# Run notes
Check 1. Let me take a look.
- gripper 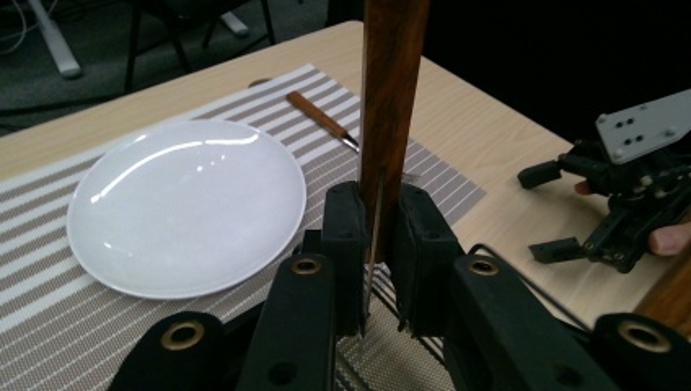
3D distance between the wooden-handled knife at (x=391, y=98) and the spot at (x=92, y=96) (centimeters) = 167.0
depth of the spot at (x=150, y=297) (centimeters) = 25.7
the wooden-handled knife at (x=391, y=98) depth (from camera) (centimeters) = 7.6
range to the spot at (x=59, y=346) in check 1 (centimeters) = 24.7
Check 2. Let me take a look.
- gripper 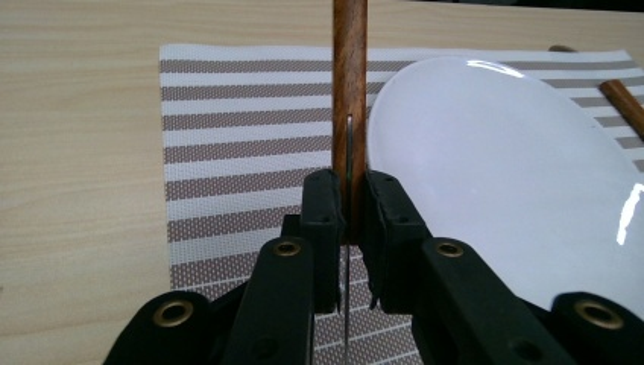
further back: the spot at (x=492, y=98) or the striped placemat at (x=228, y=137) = spot at (x=492, y=98)
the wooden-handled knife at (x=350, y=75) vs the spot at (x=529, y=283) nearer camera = wooden-handled knife at (x=350, y=75)
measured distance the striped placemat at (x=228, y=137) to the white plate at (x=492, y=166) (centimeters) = 17.5
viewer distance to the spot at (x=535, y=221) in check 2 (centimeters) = 20.8
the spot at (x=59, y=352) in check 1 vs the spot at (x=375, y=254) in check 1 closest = spot at (x=375, y=254) in check 1
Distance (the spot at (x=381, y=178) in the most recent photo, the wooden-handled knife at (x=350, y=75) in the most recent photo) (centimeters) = 3.3
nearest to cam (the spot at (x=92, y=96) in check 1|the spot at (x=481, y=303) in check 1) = spot at (x=481, y=303) in check 1
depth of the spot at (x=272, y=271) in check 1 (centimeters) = 29.8
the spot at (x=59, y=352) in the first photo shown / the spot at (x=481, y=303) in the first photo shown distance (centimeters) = 30.2
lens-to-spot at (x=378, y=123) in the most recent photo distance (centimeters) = 20.6
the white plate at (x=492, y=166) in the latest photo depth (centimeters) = 22.3
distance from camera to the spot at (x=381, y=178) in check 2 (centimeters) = 9.9
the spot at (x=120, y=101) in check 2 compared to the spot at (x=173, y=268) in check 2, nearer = spot at (x=173, y=268) in check 2
